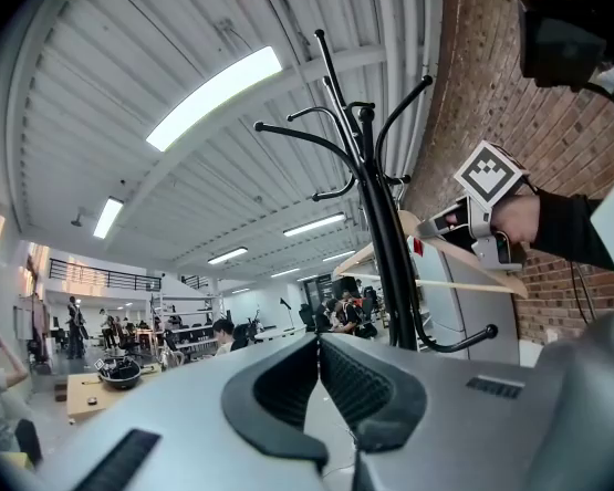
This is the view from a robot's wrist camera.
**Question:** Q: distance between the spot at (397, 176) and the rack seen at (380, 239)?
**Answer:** about 2.40 metres

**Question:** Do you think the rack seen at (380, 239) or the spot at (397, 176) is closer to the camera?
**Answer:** the rack seen at (380, 239)

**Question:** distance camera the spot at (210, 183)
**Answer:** about 2.10 metres

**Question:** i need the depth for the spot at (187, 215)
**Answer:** about 2.53 metres

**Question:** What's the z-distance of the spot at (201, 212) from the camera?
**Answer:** about 2.61 metres

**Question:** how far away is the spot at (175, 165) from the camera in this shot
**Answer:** about 1.44 metres

